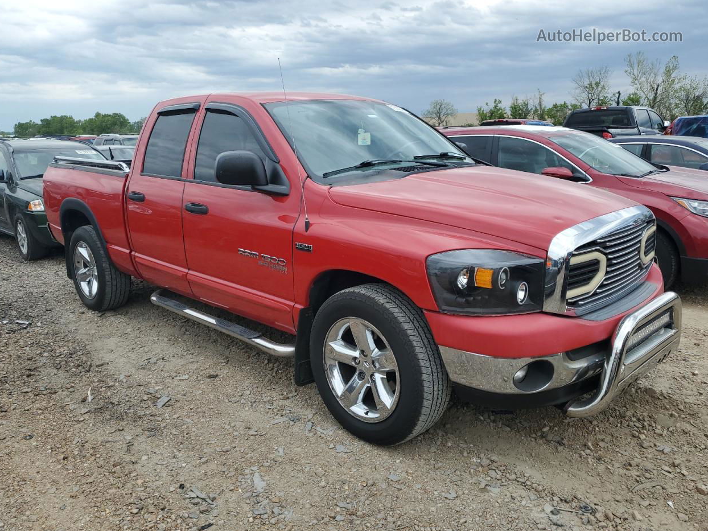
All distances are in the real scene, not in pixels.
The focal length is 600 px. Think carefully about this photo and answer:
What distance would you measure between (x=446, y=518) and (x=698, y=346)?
9.56 ft

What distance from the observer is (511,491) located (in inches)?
115

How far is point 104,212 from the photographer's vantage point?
17.0 feet

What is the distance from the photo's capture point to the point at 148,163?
4.73 meters

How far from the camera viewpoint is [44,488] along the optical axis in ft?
9.87

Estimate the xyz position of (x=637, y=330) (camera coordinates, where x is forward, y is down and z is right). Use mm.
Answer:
(2897, 312, 1366)

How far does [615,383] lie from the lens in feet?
9.18

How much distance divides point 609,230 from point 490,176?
91 centimetres

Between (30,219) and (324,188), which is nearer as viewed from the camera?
(324,188)

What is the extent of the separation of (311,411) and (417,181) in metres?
1.54

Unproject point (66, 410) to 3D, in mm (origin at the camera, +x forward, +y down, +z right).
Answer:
(3841, 918, -1823)

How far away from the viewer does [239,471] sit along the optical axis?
3.11 m

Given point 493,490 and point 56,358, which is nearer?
point 493,490

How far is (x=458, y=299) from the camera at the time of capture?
8.96ft

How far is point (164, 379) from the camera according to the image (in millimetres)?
4248

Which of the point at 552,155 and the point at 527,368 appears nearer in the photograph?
the point at 527,368

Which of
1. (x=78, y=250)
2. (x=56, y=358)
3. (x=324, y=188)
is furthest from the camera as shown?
(x=78, y=250)

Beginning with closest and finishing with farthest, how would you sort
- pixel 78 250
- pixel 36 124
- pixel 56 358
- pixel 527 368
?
pixel 527 368
pixel 56 358
pixel 78 250
pixel 36 124

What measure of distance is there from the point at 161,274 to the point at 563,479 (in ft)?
10.5

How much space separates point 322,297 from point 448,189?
94 cm

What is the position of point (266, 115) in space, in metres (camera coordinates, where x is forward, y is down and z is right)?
(3.78, -0.94, -0.55)

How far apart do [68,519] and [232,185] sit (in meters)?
2.07

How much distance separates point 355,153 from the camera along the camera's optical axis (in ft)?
12.4
